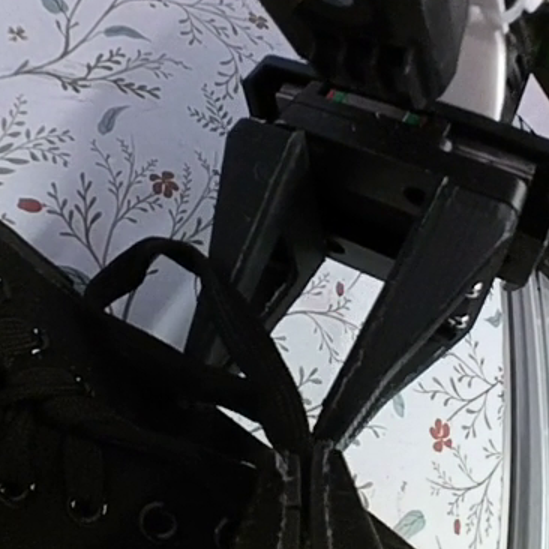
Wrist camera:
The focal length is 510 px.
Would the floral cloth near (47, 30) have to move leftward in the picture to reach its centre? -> no
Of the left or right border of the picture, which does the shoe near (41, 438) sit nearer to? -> left
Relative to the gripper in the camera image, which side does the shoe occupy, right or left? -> left
